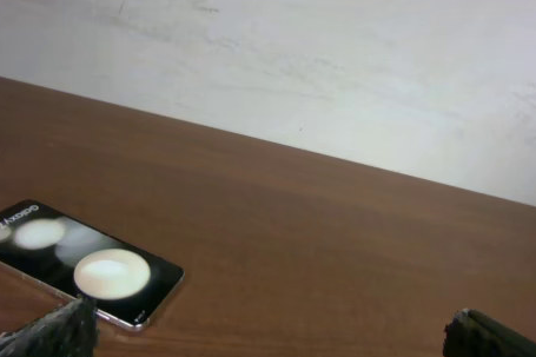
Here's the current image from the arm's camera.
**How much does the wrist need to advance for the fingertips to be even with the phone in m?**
0.178

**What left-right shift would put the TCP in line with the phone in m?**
0.172 left

